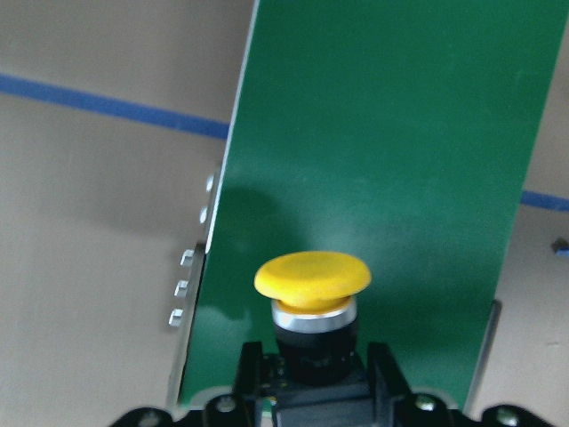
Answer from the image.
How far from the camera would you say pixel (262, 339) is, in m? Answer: 0.194m
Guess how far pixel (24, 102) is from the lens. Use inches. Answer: 9.1in
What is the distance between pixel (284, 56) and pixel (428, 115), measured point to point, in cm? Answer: 7.2cm
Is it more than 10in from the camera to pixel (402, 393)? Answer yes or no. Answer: No
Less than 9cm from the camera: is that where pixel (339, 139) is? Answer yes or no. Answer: No
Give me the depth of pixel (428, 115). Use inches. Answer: 7.6in
